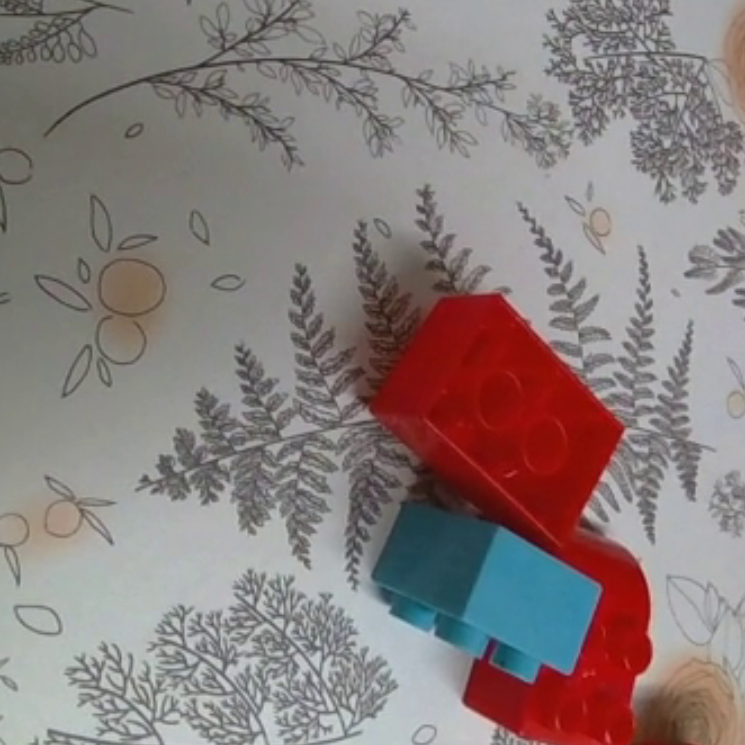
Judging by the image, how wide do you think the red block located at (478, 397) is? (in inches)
My estimate is 1.4 inches.

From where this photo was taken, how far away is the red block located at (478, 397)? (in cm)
I'd say 17.7 centimeters.

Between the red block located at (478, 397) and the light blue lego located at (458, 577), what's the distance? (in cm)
roughly 3.5 centimeters

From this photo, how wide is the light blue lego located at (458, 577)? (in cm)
roughly 2.4 centimeters

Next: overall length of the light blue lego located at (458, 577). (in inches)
Around 1.7 inches, longest side.

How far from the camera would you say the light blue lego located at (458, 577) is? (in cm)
Its depth is about 16.7 centimeters.

